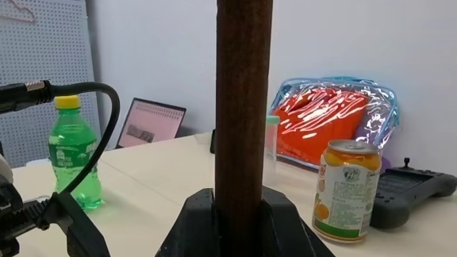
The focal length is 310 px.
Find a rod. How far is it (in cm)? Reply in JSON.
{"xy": [244, 0], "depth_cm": 6.7}
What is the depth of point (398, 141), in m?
0.581
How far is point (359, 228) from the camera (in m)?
0.369
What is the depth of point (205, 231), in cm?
7.1
